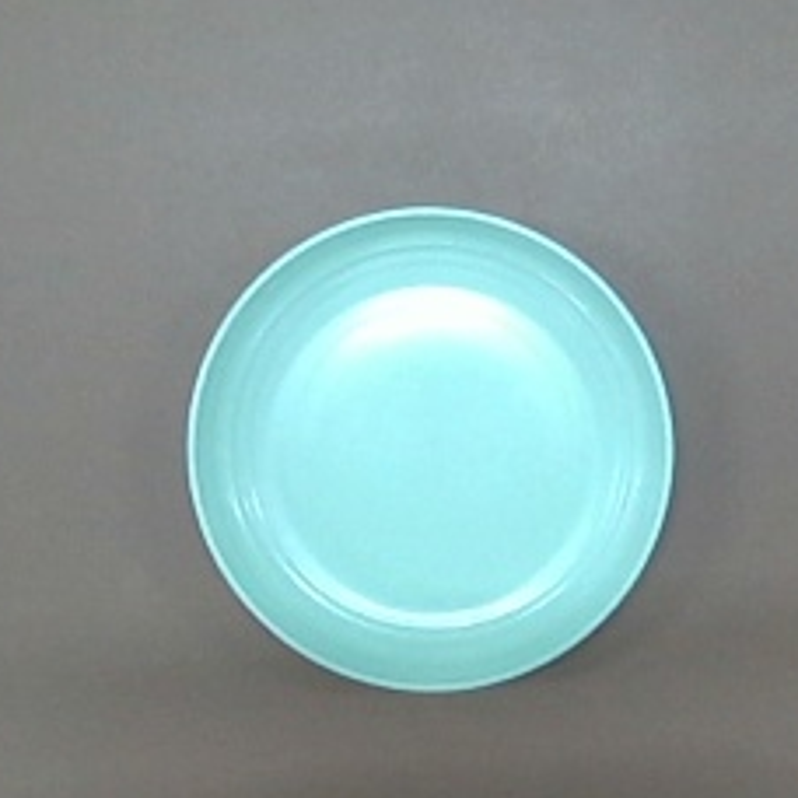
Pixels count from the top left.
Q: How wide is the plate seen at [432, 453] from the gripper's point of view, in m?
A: 0.196m.
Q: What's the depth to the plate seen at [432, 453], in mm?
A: 575mm.
